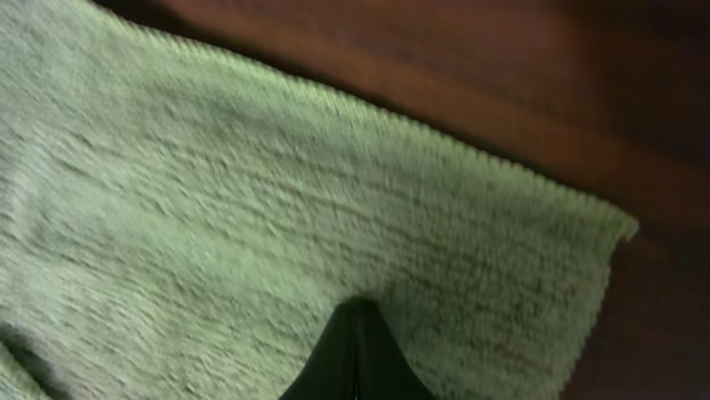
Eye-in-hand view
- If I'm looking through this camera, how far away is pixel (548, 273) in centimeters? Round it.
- Around 9 centimetres.
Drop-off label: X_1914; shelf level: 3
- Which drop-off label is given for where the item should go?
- X_1914
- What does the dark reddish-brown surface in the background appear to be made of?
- It appears to be made of wood.
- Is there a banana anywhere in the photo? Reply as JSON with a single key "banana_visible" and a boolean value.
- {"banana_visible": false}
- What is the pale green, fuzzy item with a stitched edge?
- A cloth or towel
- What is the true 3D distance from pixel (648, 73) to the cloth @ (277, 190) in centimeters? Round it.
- Around 10 centimetres.
